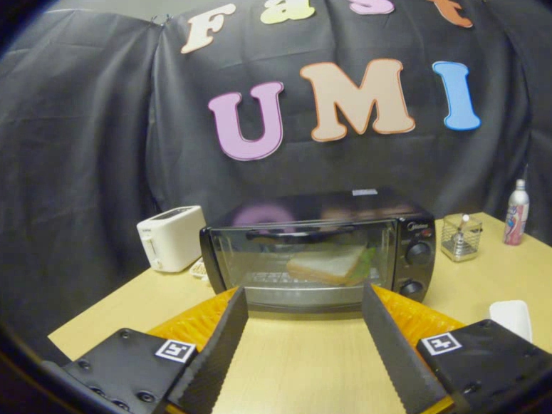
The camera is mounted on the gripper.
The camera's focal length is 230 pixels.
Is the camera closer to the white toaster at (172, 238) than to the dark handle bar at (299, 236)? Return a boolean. false
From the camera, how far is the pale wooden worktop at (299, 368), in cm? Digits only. 23.1
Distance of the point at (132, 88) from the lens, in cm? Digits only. 78.8
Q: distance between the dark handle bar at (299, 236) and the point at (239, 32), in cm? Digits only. 97.1
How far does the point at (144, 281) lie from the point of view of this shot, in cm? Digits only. 52.1
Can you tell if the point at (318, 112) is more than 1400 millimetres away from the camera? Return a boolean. false
